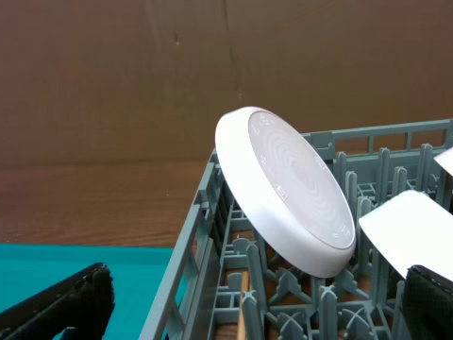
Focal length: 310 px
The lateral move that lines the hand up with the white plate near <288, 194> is 2.4 cm right.
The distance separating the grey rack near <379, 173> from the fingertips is 36.4 cm.
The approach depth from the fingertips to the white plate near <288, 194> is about 13.7 cm.
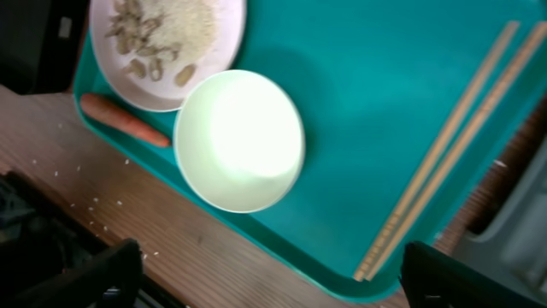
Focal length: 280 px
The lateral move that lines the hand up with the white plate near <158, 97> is 12.4 cm left.
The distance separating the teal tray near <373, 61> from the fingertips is 20.0 cm.
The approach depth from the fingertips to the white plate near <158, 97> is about 22.7 cm.
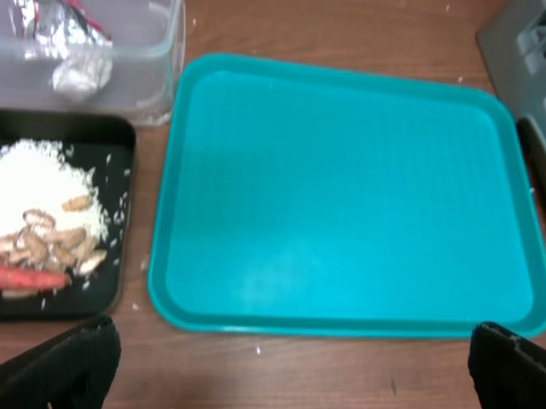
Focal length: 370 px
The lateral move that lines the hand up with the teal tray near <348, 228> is 5.5 cm right.
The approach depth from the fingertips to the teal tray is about 26.6 cm.
